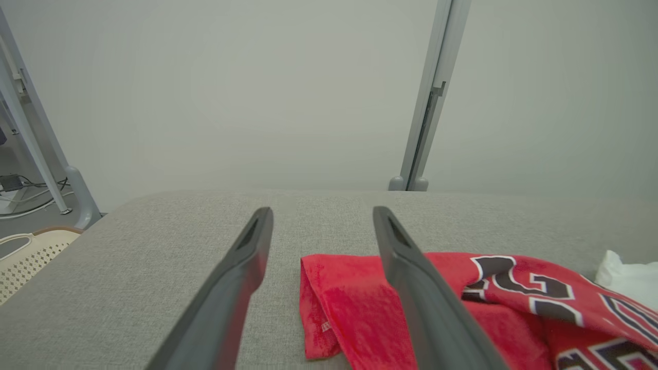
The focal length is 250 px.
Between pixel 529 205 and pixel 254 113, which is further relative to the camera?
pixel 254 113

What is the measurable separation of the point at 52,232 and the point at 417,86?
1.015 metres

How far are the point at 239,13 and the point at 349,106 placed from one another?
0.317m

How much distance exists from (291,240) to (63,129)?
2.635ft

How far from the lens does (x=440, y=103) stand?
0.640 m

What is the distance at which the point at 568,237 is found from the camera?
12.58 inches

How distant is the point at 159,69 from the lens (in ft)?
1.927

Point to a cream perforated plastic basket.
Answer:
(25,251)

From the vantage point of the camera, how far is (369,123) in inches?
26.29

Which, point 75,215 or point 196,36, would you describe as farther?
point 75,215

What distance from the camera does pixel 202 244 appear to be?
29.0cm

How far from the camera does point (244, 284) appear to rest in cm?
7.5

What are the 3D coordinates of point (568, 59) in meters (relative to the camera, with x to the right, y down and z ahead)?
(0.586, -0.339, 0.577)

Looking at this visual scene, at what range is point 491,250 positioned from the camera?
0.290m

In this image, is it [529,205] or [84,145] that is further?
[84,145]

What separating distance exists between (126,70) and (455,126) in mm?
840

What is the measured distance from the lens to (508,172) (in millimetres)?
746

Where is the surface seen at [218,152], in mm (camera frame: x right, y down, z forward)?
(-305, -128, 705)
